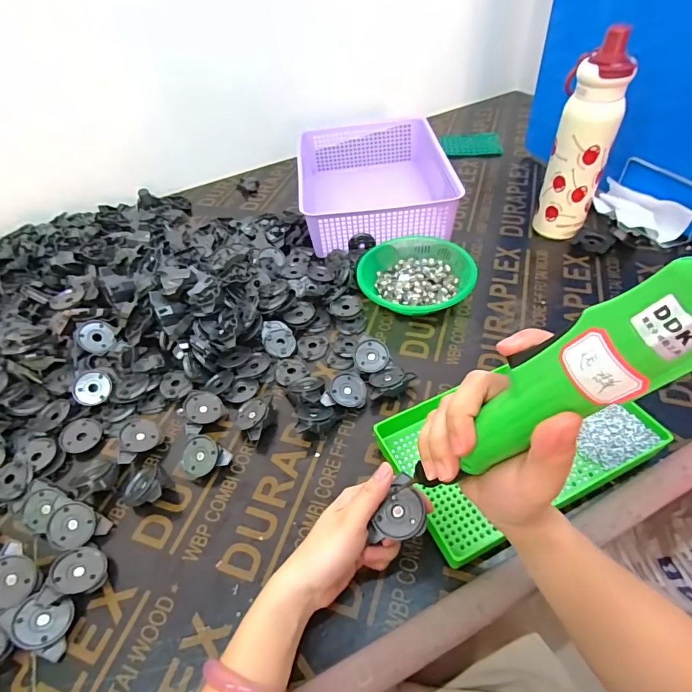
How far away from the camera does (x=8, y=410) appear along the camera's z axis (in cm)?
49.8

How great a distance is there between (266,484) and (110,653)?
0.185m

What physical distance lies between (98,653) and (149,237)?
55.2cm

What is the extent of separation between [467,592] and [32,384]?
21.50 inches

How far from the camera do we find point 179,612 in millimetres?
360

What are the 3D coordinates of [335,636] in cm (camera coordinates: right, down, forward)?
(-0.9, 23.9, 33.8)

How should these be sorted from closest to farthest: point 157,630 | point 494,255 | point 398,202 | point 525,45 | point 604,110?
point 157,630 → point 604,110 → point 494,255 → point 398,202 → point 525,45

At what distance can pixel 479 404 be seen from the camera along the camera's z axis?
240 millimetres

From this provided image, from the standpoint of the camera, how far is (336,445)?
0.460m

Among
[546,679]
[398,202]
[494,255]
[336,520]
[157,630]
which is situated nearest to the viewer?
[336,520]

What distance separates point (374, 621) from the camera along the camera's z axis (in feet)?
1.123

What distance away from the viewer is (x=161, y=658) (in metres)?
0.338

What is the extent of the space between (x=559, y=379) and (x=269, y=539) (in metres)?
0.313

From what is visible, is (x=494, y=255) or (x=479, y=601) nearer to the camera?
(x=479, y=601)

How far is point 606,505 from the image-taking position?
0.386 meters

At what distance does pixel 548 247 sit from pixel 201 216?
0.642 meters

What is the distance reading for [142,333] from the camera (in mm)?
542

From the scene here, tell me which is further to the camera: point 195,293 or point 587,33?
point 587,33

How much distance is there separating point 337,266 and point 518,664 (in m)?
0.556

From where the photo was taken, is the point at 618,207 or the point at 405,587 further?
the point at 618,207

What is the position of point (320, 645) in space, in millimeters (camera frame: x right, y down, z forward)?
(-21, 245, 334)

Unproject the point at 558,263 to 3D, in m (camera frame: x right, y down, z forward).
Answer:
(0.325, -0.125, 0.644)

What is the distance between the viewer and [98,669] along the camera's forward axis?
0.338m
